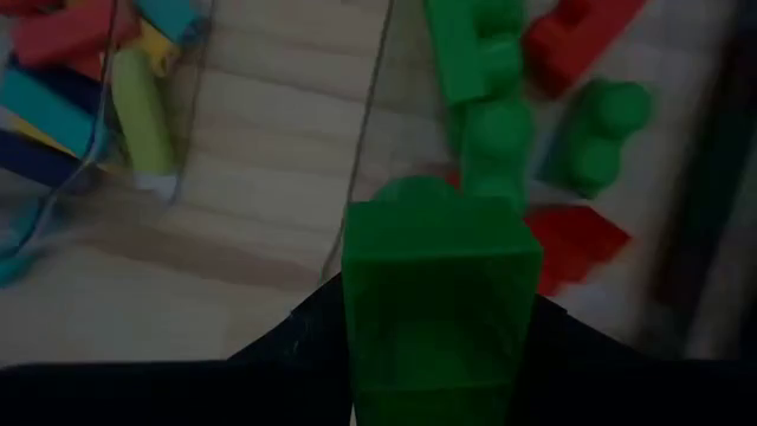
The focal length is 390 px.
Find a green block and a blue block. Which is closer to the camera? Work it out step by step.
Green block: pixel (610, 111), depth: about 19.8 cm
Blue block: pixel (185, 25), depth: about 24.3 cm
Compare the depths: 19.8 < 24.3
Closer to the camera: green block
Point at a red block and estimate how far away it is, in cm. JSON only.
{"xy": [571, 34], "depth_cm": 20.2}
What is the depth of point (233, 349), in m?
0.276
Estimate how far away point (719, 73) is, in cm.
22.5
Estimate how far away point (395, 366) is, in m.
0.074
